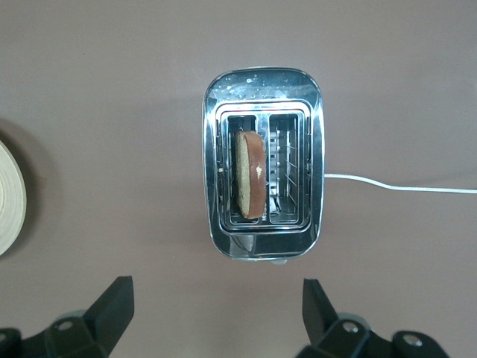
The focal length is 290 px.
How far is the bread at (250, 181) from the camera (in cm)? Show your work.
Physical span ≈ 10.3 cm
Edges: (250, 130), (250, 218)
Apparent span = 218 - 130 = 88 px
Distance = focal length × physical span / apparent span = 290 × 10.3 / 88 = 33.9 cm
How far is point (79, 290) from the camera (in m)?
0.602
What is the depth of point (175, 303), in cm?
60.2
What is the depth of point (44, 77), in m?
0.534
